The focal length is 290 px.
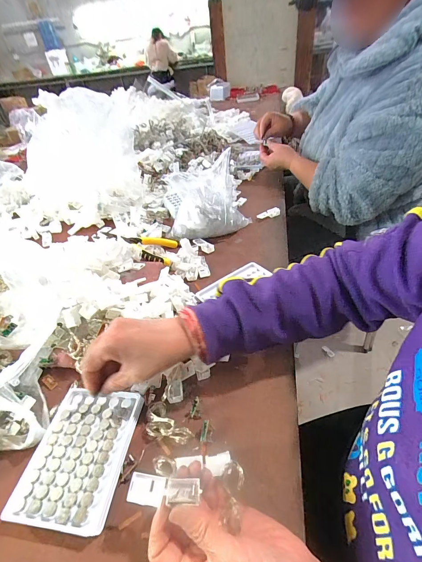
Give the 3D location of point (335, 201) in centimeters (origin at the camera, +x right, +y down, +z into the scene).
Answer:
(29.3, -18.6, 68.2)

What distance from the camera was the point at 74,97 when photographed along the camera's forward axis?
689 mm

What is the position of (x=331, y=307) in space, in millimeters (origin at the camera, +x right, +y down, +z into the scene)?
(135, 30, 326)

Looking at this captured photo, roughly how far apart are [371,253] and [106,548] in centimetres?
37.1

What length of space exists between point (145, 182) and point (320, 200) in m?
0.476

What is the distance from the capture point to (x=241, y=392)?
0.355 meters

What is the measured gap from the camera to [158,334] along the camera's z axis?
29.8 centimetres

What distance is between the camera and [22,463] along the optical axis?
31.9cm

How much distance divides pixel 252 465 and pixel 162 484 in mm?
104

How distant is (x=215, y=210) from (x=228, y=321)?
34.8 centimetres

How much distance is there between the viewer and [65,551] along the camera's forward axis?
0.862ft

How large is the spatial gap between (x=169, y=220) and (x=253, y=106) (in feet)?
3.961

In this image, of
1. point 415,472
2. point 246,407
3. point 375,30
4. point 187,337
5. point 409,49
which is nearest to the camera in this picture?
point 415,472

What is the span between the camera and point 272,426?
322 millimetres

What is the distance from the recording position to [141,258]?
54.8cm

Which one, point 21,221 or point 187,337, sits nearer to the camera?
point 187,337

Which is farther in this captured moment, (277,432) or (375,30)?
(375,30)

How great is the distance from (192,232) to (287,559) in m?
0.514

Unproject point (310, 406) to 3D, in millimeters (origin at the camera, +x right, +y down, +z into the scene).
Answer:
(359, 454, 1048)

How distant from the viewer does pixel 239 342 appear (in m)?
0.316

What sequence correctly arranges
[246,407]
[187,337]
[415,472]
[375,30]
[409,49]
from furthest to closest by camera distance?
[375,30]
[409,49]
[246,407]
[187,337]
[415,472]

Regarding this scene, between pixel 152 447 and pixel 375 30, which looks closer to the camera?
pixel 152 447

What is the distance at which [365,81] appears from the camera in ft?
1.928
